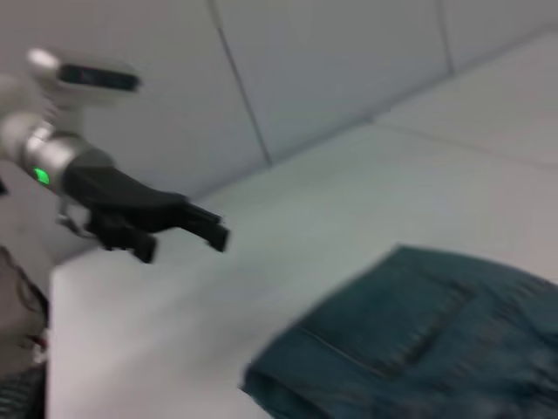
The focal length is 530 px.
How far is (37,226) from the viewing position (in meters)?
0.869

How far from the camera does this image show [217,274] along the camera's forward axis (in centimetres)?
66.2

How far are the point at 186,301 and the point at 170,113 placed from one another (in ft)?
1.174

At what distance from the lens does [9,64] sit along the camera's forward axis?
744mm

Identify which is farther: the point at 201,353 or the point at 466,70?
the point at 466,70

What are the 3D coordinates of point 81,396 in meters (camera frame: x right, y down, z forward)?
(-0.206, 0.188, 0.541)

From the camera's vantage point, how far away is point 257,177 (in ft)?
3.010

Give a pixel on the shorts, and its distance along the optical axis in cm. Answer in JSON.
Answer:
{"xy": [419, 348], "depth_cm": 43.1}

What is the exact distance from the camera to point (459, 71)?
103.4cm

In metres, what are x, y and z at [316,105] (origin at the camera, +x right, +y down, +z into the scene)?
(0.058, -0.190, 0.952)

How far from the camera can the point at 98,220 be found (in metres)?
0.446

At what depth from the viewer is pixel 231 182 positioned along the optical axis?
3.069ft

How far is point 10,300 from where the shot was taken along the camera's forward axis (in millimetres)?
2094

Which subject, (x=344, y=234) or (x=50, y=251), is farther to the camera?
(x=50, y=251)

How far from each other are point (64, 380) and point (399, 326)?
36.6 cm

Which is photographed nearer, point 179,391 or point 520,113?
point 179,391

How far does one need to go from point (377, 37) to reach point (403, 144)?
0.790 ft

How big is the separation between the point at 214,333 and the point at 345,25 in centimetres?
60.1
